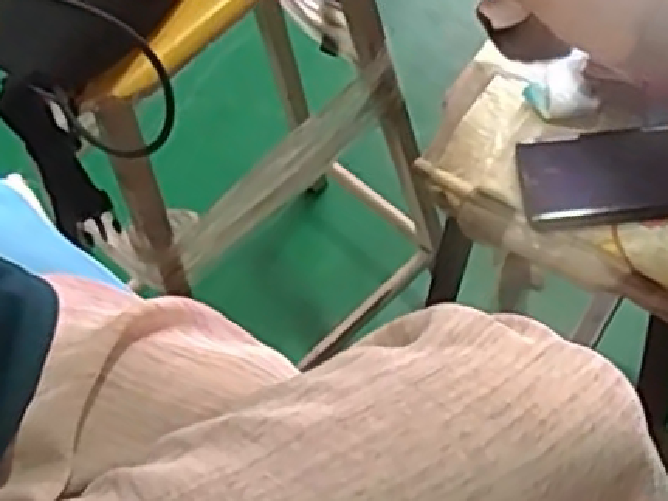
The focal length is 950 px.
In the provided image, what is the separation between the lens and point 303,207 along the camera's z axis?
58.13 inches

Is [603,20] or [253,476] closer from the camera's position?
[253,476]

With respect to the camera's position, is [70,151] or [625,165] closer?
[625,165]

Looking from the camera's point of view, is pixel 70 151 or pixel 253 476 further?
pixel 70 151

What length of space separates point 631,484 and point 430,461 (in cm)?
7.9

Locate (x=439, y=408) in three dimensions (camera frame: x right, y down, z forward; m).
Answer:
(0.037, 0.056, 0.332)

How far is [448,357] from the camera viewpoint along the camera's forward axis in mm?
355

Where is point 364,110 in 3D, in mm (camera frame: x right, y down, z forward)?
(34, -146, 1007)

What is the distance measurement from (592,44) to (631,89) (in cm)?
23.5

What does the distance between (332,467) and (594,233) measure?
14.16 inches

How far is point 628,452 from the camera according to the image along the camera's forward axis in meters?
0.333

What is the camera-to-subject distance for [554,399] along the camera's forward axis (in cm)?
32.9

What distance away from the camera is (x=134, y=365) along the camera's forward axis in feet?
1.403

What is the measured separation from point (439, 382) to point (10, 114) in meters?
0.460

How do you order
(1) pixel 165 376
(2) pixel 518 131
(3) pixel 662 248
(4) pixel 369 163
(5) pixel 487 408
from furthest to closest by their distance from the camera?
(4) pixel 369 163
(2) pixel 518 131
(3) pixel 662 248
(1) pixel 165 376
(5) pixel 487 408

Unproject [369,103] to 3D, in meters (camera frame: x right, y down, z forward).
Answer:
(0.039, -0.153, 1.003)

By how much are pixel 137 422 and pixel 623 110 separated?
42.5cm

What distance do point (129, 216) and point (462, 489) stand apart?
21.69 inches

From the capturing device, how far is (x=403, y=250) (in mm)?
1425

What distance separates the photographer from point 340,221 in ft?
4.773

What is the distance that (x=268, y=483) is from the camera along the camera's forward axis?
0.337 metres

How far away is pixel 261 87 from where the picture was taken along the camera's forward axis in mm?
1570

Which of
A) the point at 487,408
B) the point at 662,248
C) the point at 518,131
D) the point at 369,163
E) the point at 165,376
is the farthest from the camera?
the point at 369,163
